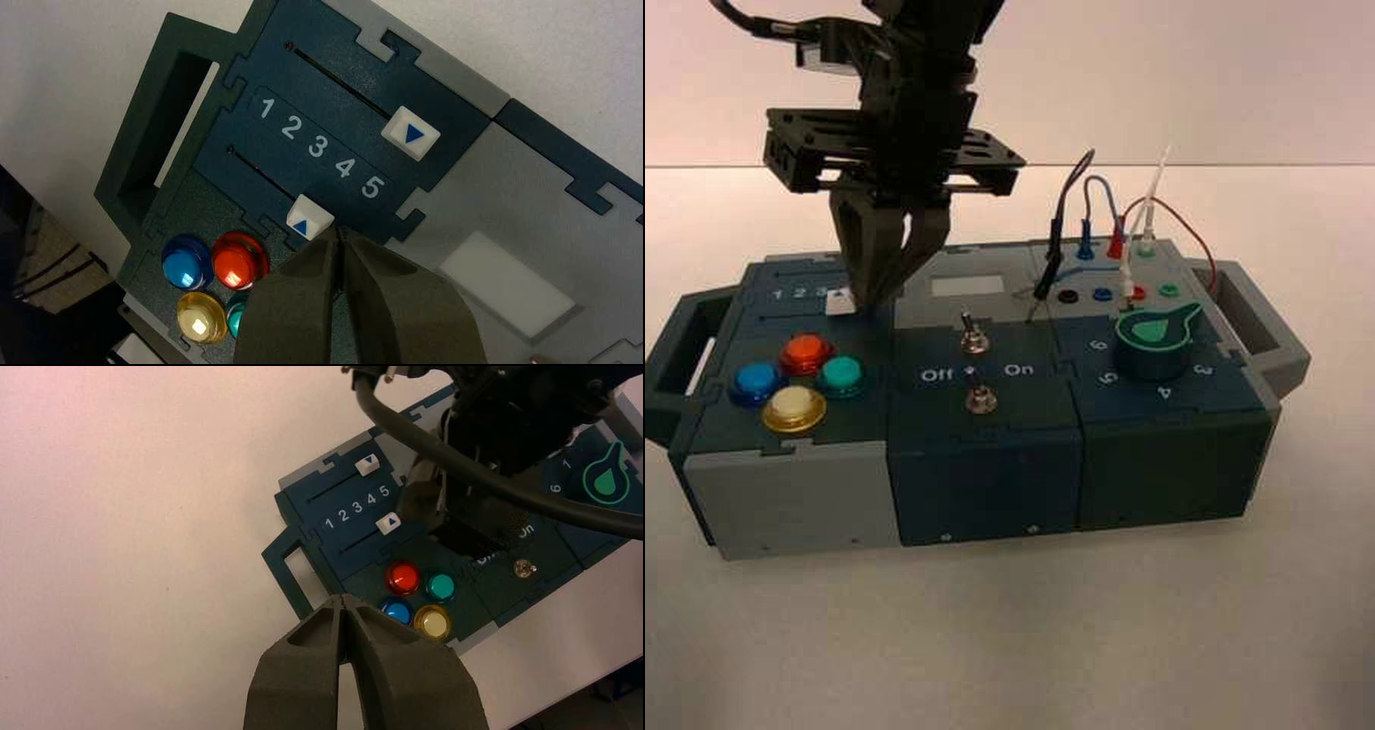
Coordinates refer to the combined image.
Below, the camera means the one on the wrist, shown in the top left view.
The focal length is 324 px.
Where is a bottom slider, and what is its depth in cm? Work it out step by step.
Position in the image: (308, 216)
Edge pixels: (299, 233), (318, 205)
Apparent size = √((318 − 299)² + (233 − 205)²) = 34 px
Real size ≈ 1.5 cm
Depth = focal length × real size / apparent size = 324 × 1.5 / 34 = 14.3 cm
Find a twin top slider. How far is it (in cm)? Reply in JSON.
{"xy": [410, 134], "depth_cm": 11.8}
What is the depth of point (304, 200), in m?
0.147
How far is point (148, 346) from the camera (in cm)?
44.2
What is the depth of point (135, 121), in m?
0.171
